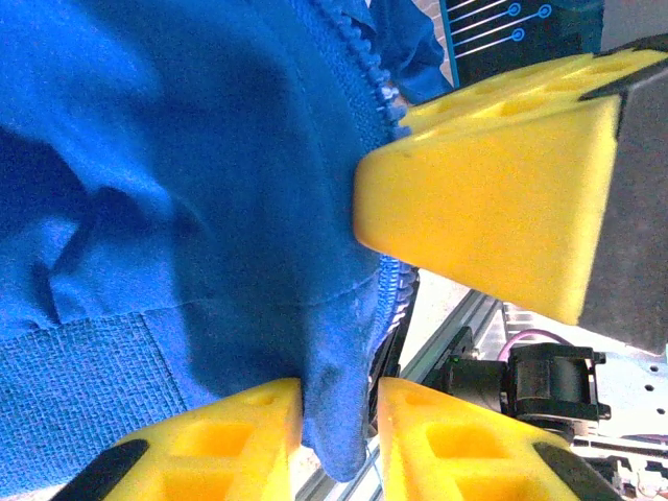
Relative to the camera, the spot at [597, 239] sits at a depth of 61 millimeters.
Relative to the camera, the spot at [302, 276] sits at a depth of 78 millimeters.
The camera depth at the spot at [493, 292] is 65 millimeters.
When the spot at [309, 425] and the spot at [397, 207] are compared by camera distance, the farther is the spot at [309, 425].
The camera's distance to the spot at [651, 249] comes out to 67 millimeters.
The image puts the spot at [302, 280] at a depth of 79 millimeters.
